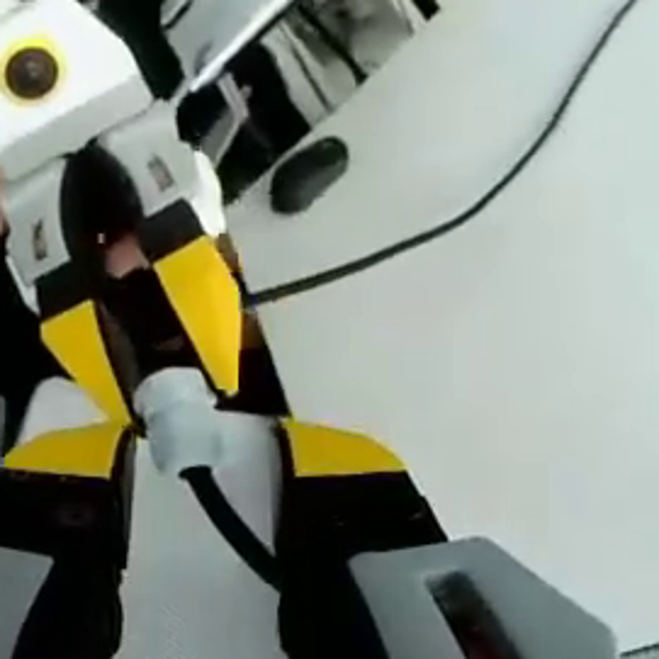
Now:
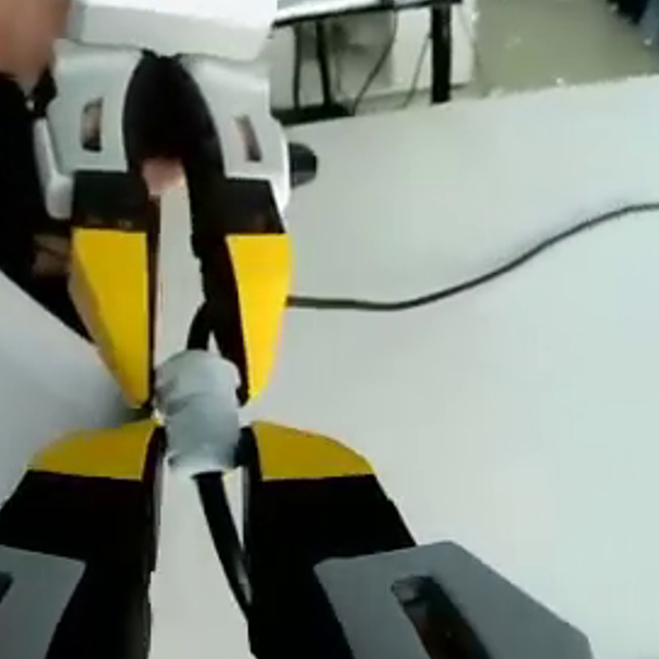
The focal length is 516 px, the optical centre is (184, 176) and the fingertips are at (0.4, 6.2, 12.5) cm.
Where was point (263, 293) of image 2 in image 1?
[199, 294]
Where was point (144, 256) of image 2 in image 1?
[94, 317]
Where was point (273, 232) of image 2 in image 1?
[194, 238]
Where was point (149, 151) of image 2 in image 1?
[93, 232]
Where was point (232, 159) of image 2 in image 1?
[149, 199]
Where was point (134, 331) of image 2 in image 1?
[102, 380]
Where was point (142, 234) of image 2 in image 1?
[88, 301]
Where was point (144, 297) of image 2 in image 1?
[101, 349]
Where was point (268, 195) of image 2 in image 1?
[187, 210]
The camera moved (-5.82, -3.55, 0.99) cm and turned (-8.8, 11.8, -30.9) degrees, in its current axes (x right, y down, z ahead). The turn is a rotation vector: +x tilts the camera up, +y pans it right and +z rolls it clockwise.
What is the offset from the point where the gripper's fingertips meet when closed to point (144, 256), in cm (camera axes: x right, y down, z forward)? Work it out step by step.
Match in image 1: (94, 317)
Lens distortion: small
Without the rotation = (94, 317) rotated by (8.8, -11.8, 30.9) degrees = (-56, 147)
Shift in x = -56 - 144 = -200 px
Pixels from centre = -56 - 184 = -240 px
Depth = (focal length * move right - pixels from centre * move ahead) / shift = (516 * (-5.82) - (-240) * 0.99) / (-200) = (-3003.12 - (-237.6)) / (-200) = -2765.52 / (-200) = 13.8 cm
Right of the camera = (x - centre x) * depth / focal length = (144 - 184) * 13.8 / 516 = -1.1 cm
Down from the camera = (y - centre y) * depth / focal length = (256 - 176) * 13.8 / 516 = 2.1 cm
Offset = (right, down, depth) - fingertips = (-1.1, 2.1, 13.8) - (0.4, 6.2, 12.5) = (-1.5, -4.1, 1.3) cm
If I closed now, would that point be between the fingertips? no
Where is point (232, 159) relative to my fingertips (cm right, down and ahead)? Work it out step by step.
Match in image 1: (149, 199)
Lens distortion: small
Without the rotation = (149, 199) rotated by (8.8, -11.8, 30.9) degrees = (58, 71)
Shift in x = 58 - 232 = -174 px
Pixels from centre = 58 - 184 = -126 px
Depth = (focal length * move right - pixels from centre * move ahead) / shift = (516 * (-5.82) - (-126) * 0.99) / (-174) = (-3003.12 - (-124.74)) / (-174) = -2878.38 / (-174) = 16.5 cm
Right of the camera = (x - centre x) * depth / focal length = (232 - 184) * 16.5 / 516 = 1.5 cm
Down from the camera = (y - centre y) * depth / focal length = (159 - 176) * 16.5 / 516 = -0.5 cm
Offset = (right, down, depth) - fingertips = (1.5, -0.5, 16.5) - (0.4, 6.2, 12.5) = (1.1, -6.7, 4.0) cm
If I closed now, would that point be between the fingertips? no
